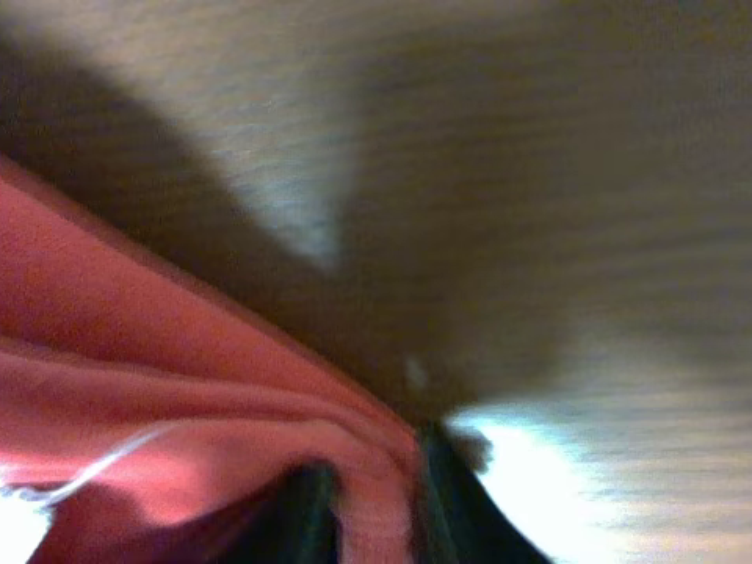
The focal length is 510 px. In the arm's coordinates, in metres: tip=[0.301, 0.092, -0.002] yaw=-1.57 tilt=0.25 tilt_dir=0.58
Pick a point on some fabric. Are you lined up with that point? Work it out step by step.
Fabric: at (55, 345)
Going straight down, the gripper lands at: (372, 463)
Gap right in the image ≈ -0.063 m
Gap up in the image ≈ 0.020 m
Image right, in the arm's axes = (cos(yaw), sin(yaw)) = (cos(-1.57), sin(-1.57)) = (0.001, -1.000)
Image up, in the arm's axes = (-sin(yaw), cos(yaw)) = (1.000, 0.001)
Move = gap right × image right + gap up × image up = -0.063 × (0.001, -1.000) + 0.020 × (1.000, 0.001) = (0.020, 0.063) m
New position = tip + move = (0.301, 0.092) + (0.020, 0.063) = (0.321, 0.155) m
Distance to move = √(0.020² + 0.063²) = 0.066 m
Lined up (within 0.02 m)? 0.066 ≥ 0.02, so no
